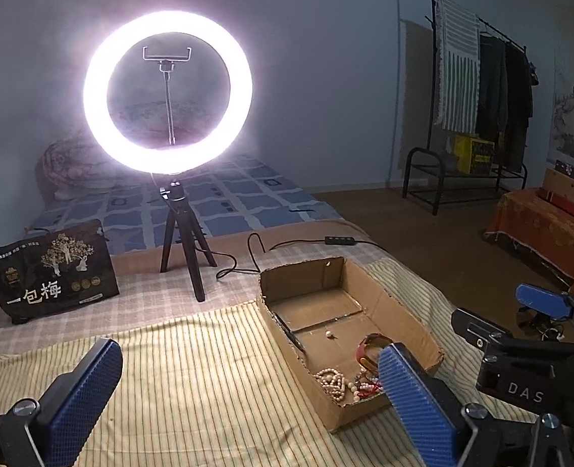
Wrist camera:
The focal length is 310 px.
- Looking at this photo, is the spot at column 325, row 164 or the spot at column 508, row 275 farther from where the picture was taken? Reply in plain English.
- The spot at column 325, row 164 sits farther back.
- How far from the camera would you say the spot at column 125, row 217 is? Reply in plain English.
- Roughly 85.5 centimetres from the viewpoint.
- Quick one: how much further out is the spot at column 112, row 212 than the spot at column 442, row 355? Reply in plain English.
- It's 56.4 centimetres deeper.
- Who's farther from the camera here, the spot at column 49, row 255 or the spot at column 196, row 197? Reply in plain English.
- That would be the spot at column 196, row 197.
- In the actual world, the spot at column 112, row 212 is how far from the spot at column 325, row 164? Reply in plain English.
- Close to 147.4 centimetres.
- Judging from the image, how far is the spot at column 508, row 275 from the spot at column 49, row 255? Reply in plain English.
- approx 172.8 centimetres
